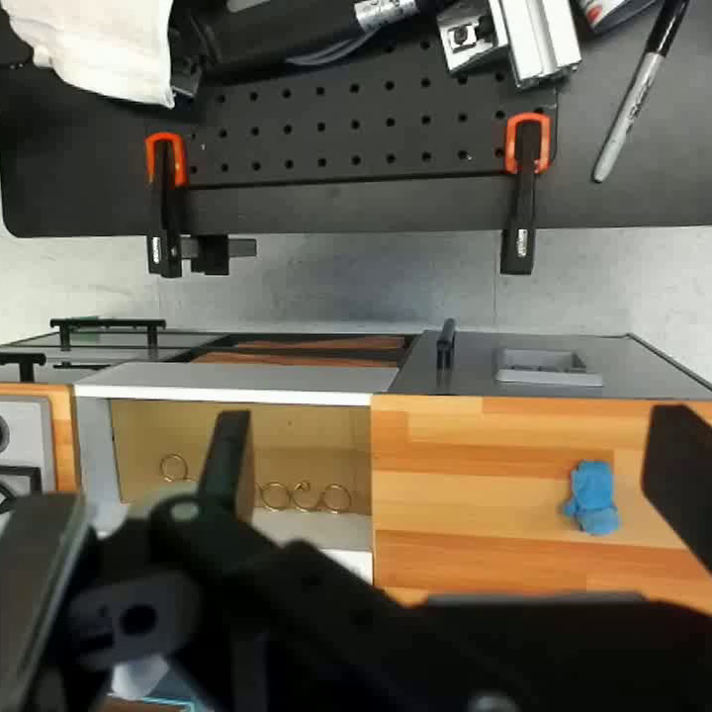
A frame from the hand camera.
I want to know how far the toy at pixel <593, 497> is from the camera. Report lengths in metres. 0.647 m
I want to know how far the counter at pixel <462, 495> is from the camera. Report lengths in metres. 0.708 m
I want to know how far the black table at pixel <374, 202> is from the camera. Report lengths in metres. 0.707 m
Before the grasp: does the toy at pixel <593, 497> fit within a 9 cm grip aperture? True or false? true
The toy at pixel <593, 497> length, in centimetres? 6.6 cm
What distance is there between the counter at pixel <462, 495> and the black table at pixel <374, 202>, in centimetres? 30.0 cm
